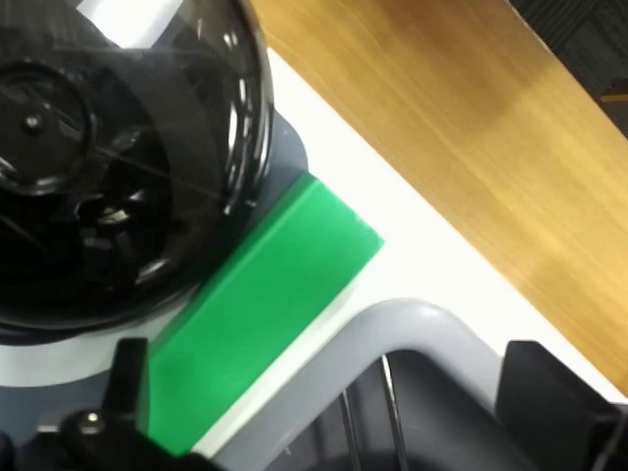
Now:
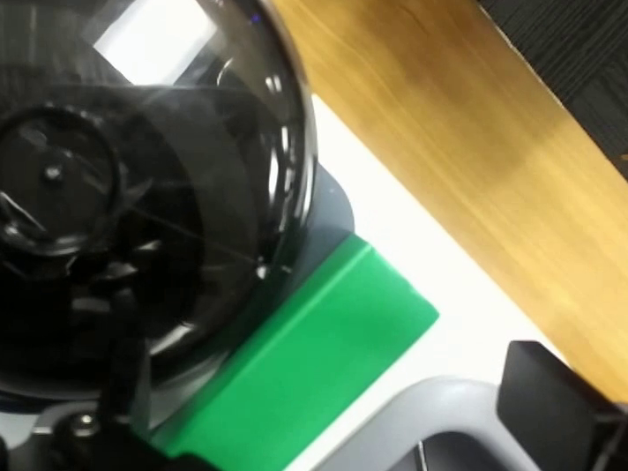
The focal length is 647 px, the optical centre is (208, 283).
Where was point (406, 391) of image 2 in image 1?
[360, 313]
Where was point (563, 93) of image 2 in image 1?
[554, 36]
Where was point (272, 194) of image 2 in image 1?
[232, 140]
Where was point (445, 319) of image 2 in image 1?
[395, 248]
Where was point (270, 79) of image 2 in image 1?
[228, 35]
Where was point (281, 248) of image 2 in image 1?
[242, 185]
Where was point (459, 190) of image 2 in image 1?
[446, 137]
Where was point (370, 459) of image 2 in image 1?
[334, 374]
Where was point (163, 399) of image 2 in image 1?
[144, 326]
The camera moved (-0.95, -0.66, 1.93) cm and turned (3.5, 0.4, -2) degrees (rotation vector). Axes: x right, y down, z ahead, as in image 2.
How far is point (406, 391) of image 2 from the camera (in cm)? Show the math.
Same point in image 1: (360, 313)
Lens distortion: small
With the camera's turn undone = (360, 313) rotated by (-3.5, -0.4, 2) degrees = (354, 358)
Parallax in x = 354 − 406 = -52 px
Pixels from centre = 354 − 208 = 146 px
Depth = (focal length × move right − pixels from centre × move ahead) / parallax = (647 × (-0.95) − 146 × 1.93) / (-52) = (-614.65 − 281.78) / (-52) = -896.43 / (-52) = 17.2 cm
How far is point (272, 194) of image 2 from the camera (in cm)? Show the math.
Same point in image 1: (232, 140)
Lens distortion: small
With the camera's turn undone = (232, 140) rotated by (-3.5, -0.4, 2) degrees = (231, 182)
Parallax in x = 231 − 272 = -41 px
Pixels from centre = 231 − 208 = 23 px
Depth = (focal length × move right − pixels from centre × move ahead) / parallax = (647 × (-0.95) − 23 × 1.93) / (-41) = (-614.65 − 44.39) / (-41) = -659.04 / (-41) = 16.1 cm
